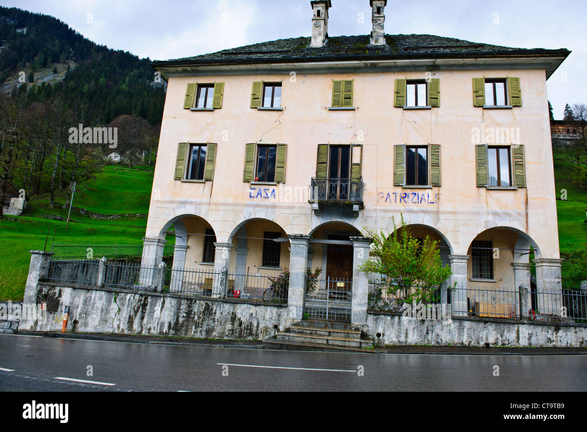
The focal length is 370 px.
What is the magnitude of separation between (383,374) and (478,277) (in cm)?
1244

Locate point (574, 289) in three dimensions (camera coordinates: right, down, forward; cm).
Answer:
(1233, 324, 1641)

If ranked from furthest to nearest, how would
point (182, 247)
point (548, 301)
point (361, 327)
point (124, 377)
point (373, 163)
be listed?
1. point (182, 247)
2. point (373, 163)
3. point (548, 301)
4. point (361, 327)
5. point (124, 377)

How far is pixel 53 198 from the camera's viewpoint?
37781 millimetres

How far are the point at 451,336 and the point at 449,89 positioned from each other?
37.3 feet

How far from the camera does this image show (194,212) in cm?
1828

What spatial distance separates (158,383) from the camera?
6.38 meters

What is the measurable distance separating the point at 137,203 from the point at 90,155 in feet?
25.7

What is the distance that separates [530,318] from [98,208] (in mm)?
42673

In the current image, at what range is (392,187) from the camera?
1700cm

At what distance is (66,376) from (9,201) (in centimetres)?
3796

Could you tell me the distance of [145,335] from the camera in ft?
45.3

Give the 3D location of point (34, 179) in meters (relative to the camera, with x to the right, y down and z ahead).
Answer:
(-29.44, -4.19, 42.53)

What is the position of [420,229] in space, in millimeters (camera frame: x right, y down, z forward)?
(6292, 682, 18484)

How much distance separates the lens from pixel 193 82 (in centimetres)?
1975

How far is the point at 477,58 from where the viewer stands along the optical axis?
55.6 feet

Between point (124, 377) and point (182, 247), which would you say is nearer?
point (124, 377)

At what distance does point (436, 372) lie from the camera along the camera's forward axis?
8211 mm

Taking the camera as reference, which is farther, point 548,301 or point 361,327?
point 548,301

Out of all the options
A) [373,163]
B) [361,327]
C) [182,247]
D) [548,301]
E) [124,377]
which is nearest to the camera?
[124,377]

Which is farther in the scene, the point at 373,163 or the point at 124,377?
the point at 373,163

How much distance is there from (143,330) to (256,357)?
6.16m

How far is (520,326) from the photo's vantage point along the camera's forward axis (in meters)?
12.3
